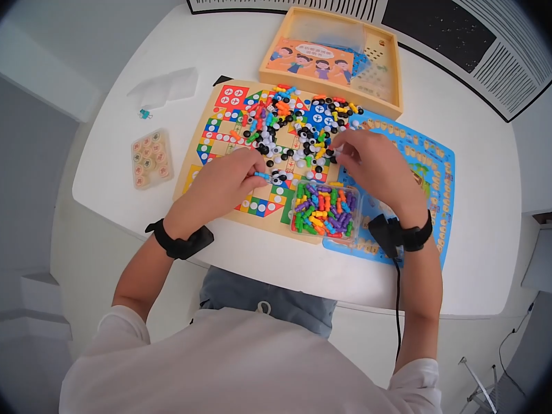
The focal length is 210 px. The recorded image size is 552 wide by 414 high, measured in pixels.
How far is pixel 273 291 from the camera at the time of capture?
499 millimetres

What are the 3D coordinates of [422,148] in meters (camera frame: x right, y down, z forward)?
(0.317, -0.126, 0.366)

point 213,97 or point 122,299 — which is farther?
point 213,97

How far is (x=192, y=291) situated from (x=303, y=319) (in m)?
0.386

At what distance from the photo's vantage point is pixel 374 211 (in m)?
0.361

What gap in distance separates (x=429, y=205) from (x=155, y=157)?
1.844 feet

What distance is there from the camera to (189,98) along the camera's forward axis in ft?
1.296

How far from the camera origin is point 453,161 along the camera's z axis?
1.189 ft

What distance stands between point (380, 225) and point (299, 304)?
11.95 inches

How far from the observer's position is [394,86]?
0.375m

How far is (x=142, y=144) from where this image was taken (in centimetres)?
36.3

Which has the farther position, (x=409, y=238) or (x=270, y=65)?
(x=270, y=65)

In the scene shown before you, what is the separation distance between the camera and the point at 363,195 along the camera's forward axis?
1.149ft

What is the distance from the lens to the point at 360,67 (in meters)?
0.387

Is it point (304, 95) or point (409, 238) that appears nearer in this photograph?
point (409, 238)

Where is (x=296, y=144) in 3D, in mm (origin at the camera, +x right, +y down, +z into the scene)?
(38, -113, 374)

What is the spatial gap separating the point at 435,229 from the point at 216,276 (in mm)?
532

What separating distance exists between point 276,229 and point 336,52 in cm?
43.2

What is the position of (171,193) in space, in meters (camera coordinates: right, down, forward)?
(-0.203, -0.027, 0.377)

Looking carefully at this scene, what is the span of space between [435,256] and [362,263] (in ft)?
0.440

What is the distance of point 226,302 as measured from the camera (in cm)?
44.3
